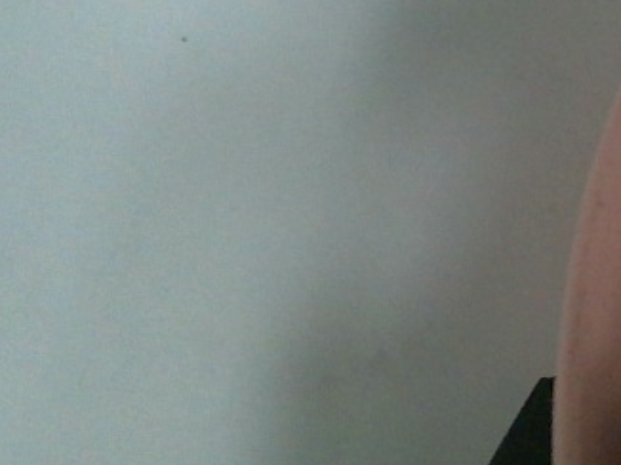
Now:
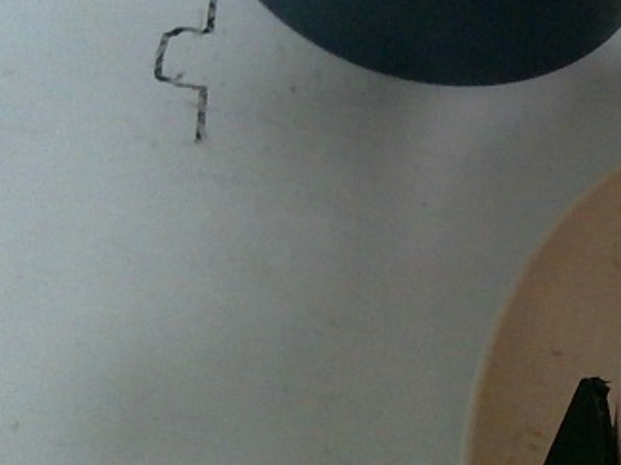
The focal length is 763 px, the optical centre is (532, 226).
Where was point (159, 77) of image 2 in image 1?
out of view
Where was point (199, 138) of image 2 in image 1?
out of view
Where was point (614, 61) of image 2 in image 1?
out of view
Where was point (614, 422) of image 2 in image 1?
on the gripper
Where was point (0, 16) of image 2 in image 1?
out of view
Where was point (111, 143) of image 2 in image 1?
out of view
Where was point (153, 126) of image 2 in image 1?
out of view
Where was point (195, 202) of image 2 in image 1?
out of view
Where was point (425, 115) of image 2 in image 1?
out of view
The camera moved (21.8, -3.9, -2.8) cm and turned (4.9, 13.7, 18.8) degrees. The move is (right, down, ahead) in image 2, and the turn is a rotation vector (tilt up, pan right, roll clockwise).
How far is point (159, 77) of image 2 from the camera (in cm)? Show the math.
In image 1: out of view, so can't triangulate
Depth ≈ 22.2 cm
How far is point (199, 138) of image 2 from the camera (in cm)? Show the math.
In image 1: out of view, so can't triangulate
Depth ≈ 21.7 cm
